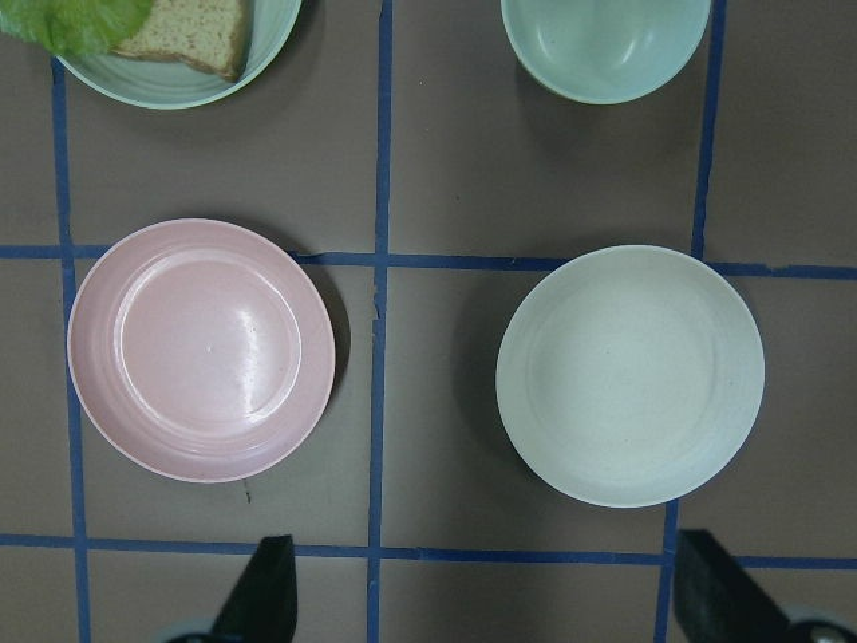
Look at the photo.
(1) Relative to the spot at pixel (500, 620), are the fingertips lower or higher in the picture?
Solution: The fingertips are higher in the picture.
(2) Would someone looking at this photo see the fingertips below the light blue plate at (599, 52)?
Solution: Yes.
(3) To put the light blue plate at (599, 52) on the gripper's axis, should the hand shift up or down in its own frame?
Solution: Shift up.
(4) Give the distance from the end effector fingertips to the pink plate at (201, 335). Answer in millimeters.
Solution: I'd put it at 388 millimeters.
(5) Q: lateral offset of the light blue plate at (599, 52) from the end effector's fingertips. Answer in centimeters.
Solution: Just about 11.0 centimeters right.
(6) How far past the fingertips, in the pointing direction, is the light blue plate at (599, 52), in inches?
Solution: Close to 12.5 inches.
